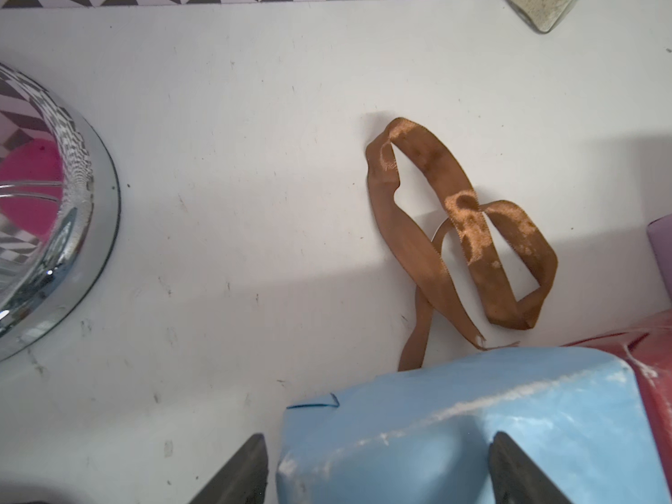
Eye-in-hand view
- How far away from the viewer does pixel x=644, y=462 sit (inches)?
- Approx. 3.8 inches
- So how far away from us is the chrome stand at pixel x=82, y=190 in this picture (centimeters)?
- Approx. 15.8 centimeters
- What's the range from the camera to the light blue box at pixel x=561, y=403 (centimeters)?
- Approx. 9.5 centimeters
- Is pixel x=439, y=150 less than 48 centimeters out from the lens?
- Yes
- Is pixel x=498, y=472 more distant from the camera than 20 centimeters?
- No
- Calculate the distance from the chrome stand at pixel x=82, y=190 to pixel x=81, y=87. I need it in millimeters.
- Approx. 79 millimeters
